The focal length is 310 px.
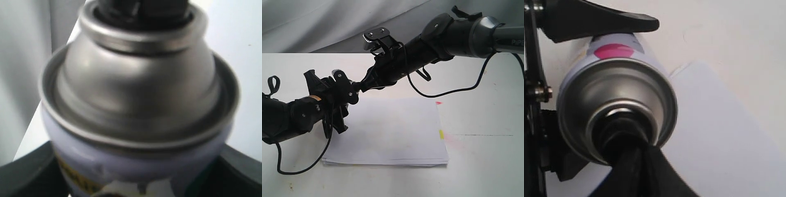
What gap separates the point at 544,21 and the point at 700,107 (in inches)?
6.31

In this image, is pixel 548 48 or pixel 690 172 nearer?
pixel 690 172

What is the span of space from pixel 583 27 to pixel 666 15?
180 millimetres

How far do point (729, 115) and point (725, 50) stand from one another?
0.07 meters

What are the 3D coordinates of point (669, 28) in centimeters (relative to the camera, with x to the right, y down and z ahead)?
(1.5, -7.2, 32.3)

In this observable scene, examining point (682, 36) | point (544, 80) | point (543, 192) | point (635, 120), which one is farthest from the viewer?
point (682, 36)

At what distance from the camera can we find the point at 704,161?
0.26 m

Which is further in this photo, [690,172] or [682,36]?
[682,36]

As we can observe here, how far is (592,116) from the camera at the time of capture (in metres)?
0.14

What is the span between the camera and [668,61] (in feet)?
1.00

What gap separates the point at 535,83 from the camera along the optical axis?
156 millimetres

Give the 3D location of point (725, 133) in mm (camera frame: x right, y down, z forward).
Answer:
(59, 29, 262)

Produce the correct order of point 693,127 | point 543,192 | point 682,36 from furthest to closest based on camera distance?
point 682,36
point 693,127
point 543,192

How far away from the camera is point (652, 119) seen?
0.14 m

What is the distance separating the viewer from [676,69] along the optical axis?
0.30 metres

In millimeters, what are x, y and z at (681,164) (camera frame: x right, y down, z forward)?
(21, 54, 258)

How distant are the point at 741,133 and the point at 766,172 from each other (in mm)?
35

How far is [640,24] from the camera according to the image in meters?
0.18

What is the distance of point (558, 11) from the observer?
0.16 m

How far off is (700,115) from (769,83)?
0.213 ft

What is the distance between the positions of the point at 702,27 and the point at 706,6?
27mm

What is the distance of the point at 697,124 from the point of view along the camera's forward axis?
0.27m

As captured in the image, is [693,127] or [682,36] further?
[682,36]
